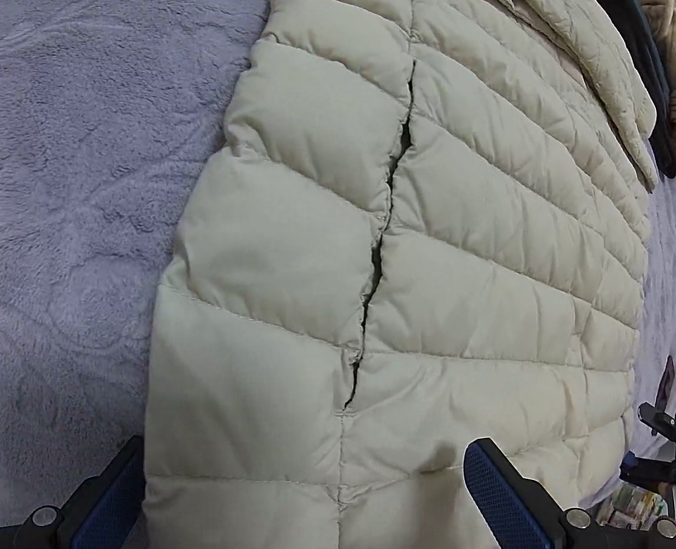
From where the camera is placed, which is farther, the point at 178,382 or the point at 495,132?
the point at 495,132

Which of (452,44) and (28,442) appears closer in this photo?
(28,442)

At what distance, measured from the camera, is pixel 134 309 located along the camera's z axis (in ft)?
0.296

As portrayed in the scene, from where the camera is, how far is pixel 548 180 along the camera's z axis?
16.0 centimetres

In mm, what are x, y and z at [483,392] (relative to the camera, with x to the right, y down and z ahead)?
(55, 42, 123)

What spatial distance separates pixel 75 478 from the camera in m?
0.077

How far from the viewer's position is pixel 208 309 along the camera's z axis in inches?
3.22

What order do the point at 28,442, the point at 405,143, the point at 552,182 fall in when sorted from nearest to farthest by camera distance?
the point at 28,442, the point at 405,143, the point at 552,182

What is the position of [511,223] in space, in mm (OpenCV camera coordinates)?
(74, -24, 142)

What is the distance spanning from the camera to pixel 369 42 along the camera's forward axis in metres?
0.108

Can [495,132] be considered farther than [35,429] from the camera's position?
Yes

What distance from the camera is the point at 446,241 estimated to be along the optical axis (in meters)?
0.123

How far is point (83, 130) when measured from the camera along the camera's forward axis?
0.083 m

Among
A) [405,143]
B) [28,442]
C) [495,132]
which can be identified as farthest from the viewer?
[495,132]

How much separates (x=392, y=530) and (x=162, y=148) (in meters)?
0.139

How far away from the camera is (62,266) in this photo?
0.265ft

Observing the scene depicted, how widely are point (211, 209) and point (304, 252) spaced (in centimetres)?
2.6

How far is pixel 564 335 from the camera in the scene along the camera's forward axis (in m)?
0.170

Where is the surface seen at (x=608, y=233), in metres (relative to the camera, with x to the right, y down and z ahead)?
(0.193, -0.038, 0.207)

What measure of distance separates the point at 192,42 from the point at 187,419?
0.386 ft

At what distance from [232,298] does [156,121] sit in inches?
2.40

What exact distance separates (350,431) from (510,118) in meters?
0.148

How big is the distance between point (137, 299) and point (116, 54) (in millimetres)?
82
